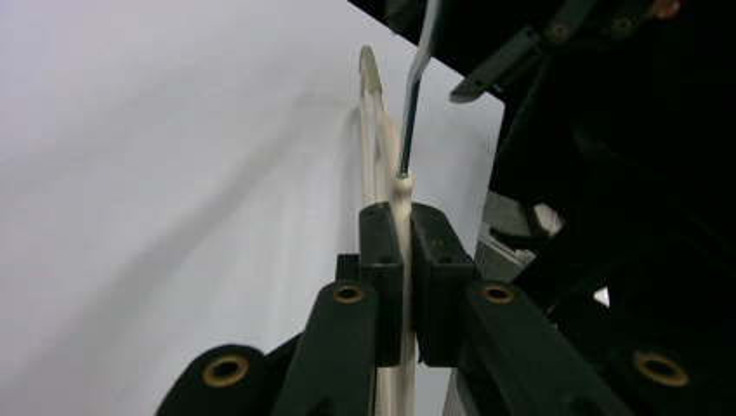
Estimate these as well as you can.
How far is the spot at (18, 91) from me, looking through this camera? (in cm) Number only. 20.3
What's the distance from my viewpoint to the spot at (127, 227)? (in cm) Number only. 18.7
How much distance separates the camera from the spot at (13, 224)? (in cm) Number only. 16.6
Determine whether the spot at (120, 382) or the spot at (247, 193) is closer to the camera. spot at (120, 382)
